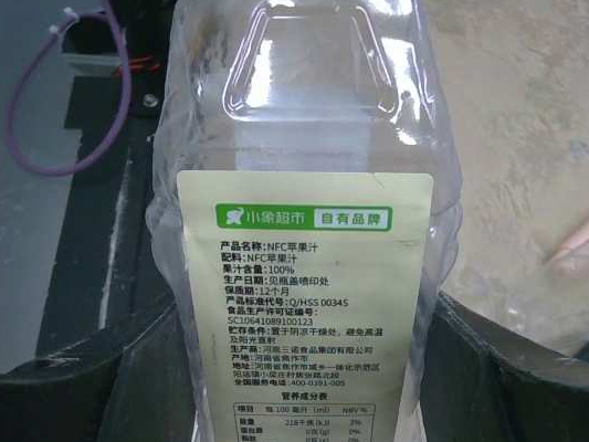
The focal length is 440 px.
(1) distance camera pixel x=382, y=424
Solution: 11.4 cm.
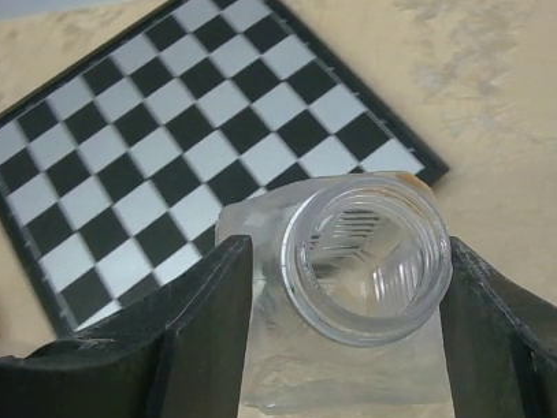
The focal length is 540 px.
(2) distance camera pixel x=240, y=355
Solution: 13.1 cm.
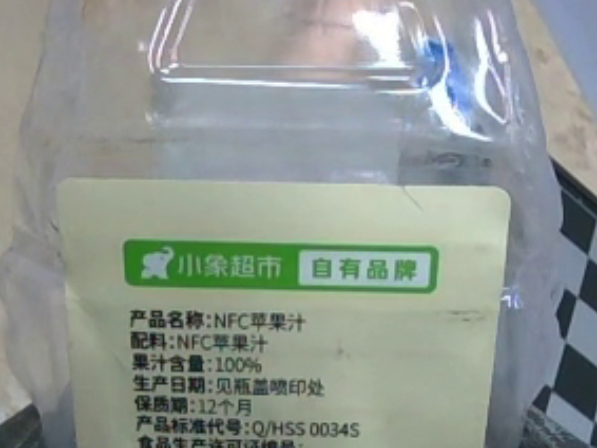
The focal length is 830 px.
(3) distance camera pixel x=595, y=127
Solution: 64.4 cm.
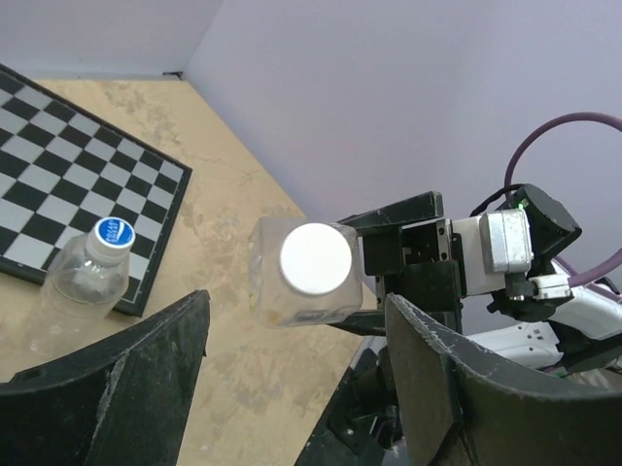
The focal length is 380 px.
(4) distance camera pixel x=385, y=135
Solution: 77.6 cm.
